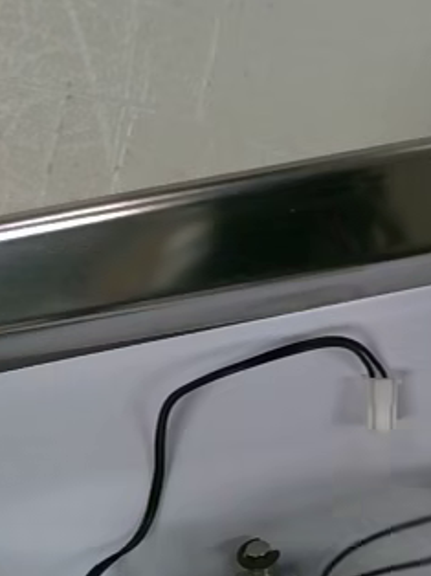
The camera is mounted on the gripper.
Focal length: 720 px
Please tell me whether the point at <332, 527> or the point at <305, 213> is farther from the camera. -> the point at <332, 527>
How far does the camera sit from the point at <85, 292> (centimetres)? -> ~8.0 centimeters
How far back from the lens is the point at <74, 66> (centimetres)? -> ~10.3 centimeters
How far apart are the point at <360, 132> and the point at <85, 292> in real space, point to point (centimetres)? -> ~4.7 centimeters
